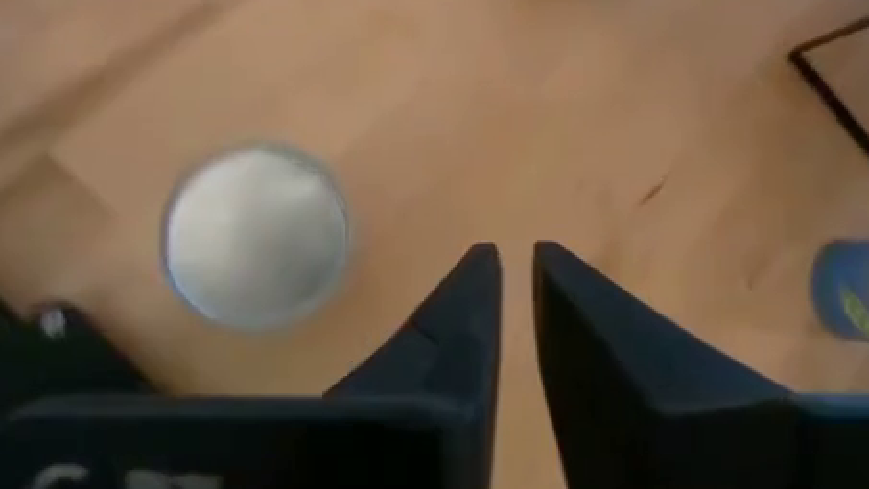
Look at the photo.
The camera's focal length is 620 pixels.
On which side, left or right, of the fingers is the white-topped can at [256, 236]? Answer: For the white-topped can at [256, 236], it's left.
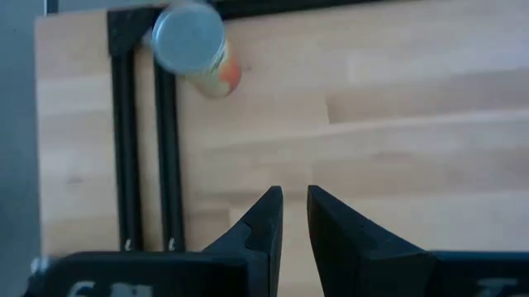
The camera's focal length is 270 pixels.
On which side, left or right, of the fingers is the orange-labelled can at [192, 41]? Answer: For the orange-labelled can at [192, 41], it's left.
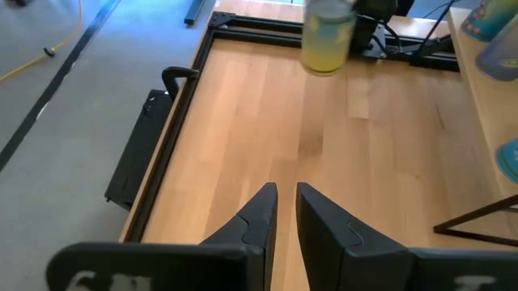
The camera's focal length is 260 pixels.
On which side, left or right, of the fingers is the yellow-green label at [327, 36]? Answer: For the yellow-green label at [327, 36], it's right.
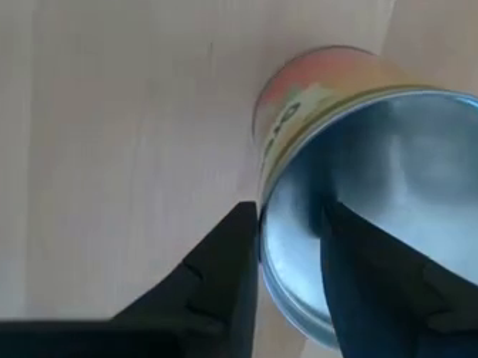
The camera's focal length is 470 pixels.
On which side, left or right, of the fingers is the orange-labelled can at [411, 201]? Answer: For the orange-labelled can at [411, 201], it's right.
